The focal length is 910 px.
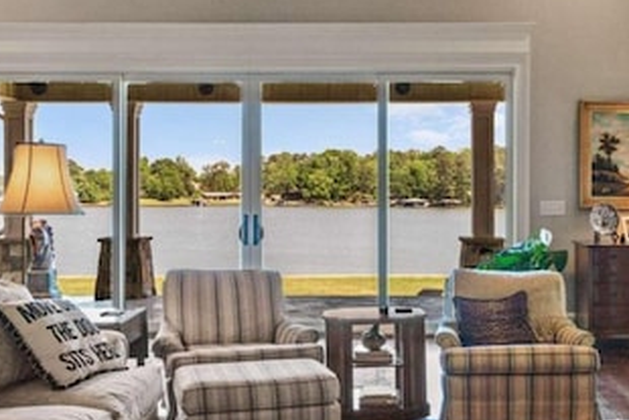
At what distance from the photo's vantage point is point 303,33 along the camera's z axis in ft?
22.6

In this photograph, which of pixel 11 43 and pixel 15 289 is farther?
pixel 11 43

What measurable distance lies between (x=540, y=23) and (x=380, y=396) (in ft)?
11.3

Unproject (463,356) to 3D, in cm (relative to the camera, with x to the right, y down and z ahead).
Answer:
(73, 71, 437)

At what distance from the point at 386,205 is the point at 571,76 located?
5.75 feet

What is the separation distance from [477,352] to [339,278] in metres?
2.84

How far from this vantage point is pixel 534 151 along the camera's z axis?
6922 mm

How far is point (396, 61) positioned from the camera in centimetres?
690

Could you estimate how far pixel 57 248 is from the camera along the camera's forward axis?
7.20m

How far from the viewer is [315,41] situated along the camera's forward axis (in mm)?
6902

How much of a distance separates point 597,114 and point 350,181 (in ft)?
6.52

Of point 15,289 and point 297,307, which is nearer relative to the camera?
point 15,289

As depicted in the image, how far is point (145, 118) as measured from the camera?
7.12 meters

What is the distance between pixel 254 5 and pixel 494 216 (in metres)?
2.47

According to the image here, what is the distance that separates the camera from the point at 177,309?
4787 mm

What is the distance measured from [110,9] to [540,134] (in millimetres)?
3436

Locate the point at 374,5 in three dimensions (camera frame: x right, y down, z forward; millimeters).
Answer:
(462, -1572, 6903)

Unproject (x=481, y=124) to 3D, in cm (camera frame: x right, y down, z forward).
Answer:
(132, -67, 703)

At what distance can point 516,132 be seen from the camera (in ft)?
22.7

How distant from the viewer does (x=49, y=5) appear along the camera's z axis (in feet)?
23.1

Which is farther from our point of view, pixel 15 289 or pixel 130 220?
pixel 130 220
